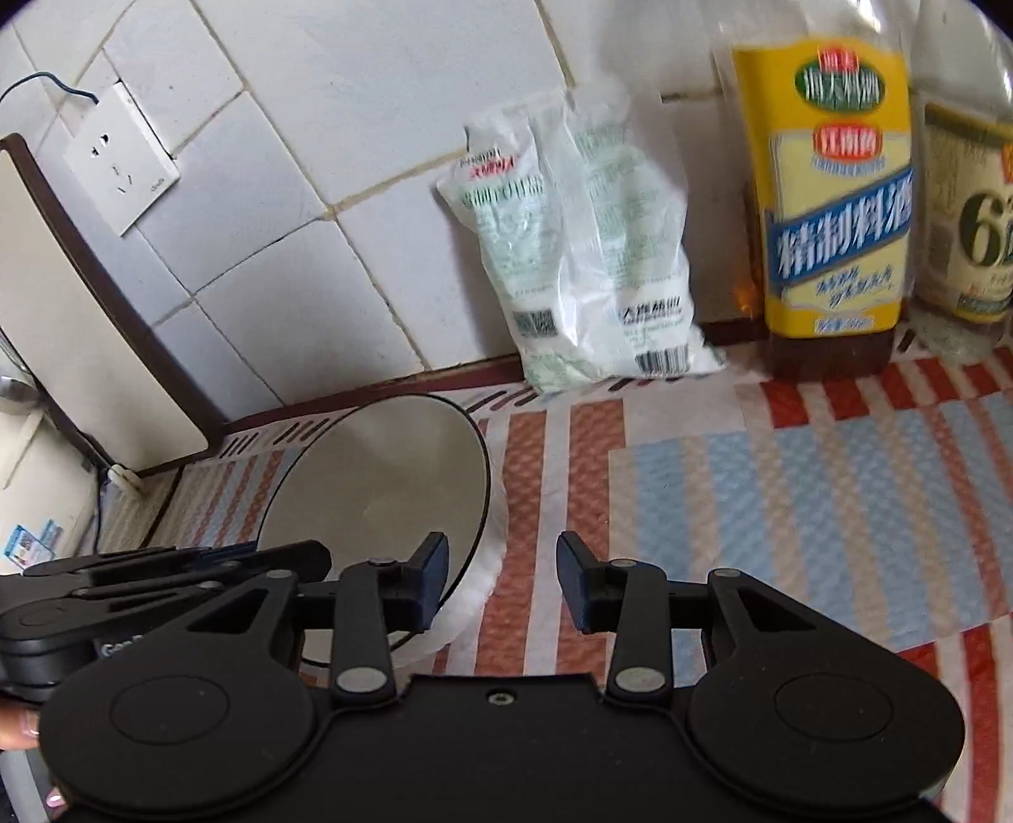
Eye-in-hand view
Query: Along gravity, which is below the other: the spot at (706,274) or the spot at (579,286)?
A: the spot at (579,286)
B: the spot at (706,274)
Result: B: the spot at (706,274)
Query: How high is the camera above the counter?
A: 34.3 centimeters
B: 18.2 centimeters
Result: B: 18.2 centimeters
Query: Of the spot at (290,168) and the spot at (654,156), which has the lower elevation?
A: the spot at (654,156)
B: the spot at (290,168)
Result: A: the spot at (654,156)
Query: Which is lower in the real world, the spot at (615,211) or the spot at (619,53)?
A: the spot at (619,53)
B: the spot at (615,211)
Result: B: the spot at (615,211)
